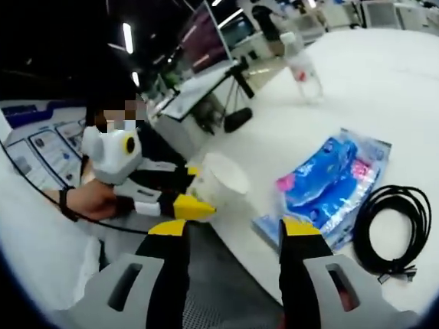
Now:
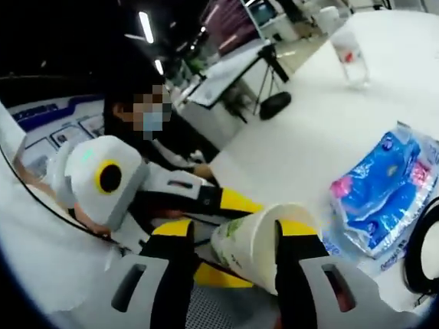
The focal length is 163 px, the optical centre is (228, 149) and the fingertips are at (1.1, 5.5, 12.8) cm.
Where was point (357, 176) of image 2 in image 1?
[300, 174]
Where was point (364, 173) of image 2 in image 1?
[306, 171]
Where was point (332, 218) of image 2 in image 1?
[276, 207]
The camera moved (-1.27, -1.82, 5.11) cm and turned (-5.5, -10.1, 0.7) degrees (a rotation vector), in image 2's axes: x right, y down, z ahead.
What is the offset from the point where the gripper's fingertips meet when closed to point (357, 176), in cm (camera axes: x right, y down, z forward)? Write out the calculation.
In image 1: (300, 174)
Lens distortion: too large to triangulate
Estimated depth: about 14.8 cm
Right of the camera: about 15.5 cm
Down from the camera: about 3.3 cm
From the fingertips = (right, down, depth) - fingertips = (15.5, 3.3, 14.8) - (1.1, 5.5, 12.8) = (14.4, -2.2, 2.0) cm
Between the fingers? no
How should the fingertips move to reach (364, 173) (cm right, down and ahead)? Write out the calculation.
In image 1: (306, 171)
Lens distortion: too large to triangulate
Estimated depth: about 14.2 cm
Right of the camera: about 16.2 cm
Down from the camera: about 2.9 cm
From the fingertips = (right, down, depth) - fingertips = (16.2, 2.9, 14.2) - (1.1, 5.5, 12.8) = (15.1, -2.6, 1.4) cm
Between the fingers? no
